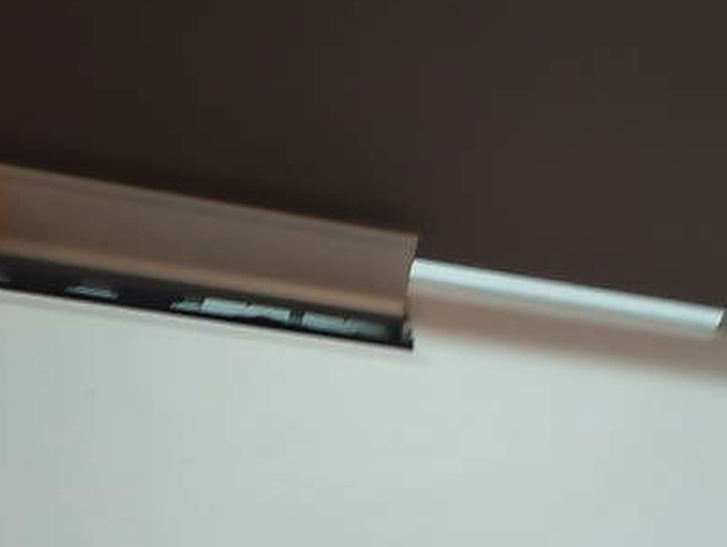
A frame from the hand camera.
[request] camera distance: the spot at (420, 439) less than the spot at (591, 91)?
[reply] yes
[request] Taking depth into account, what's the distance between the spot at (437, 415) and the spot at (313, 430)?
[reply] approximately 8.7 cm
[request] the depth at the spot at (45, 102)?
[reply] approximately 65.0 cm
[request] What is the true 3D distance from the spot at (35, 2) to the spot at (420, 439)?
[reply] approximately 41.1 cm
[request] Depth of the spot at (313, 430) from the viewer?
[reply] approximately 49.9 cm
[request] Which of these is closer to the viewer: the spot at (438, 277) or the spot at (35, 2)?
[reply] the spot at (35, 2)
